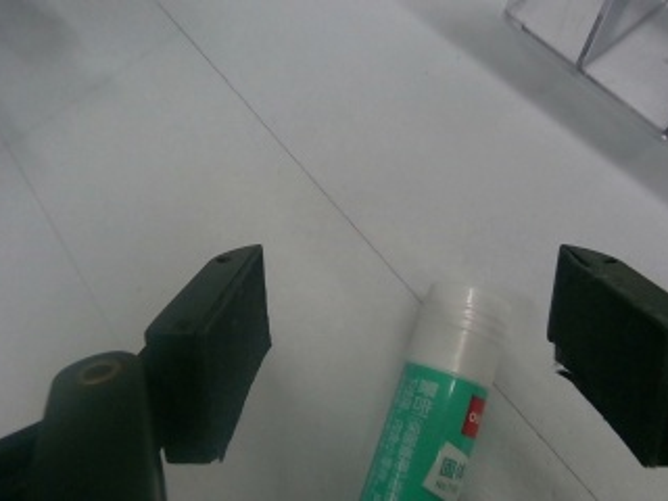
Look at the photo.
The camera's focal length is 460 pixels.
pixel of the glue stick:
(x=445, y=401)
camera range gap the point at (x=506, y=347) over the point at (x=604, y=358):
6.5cm.
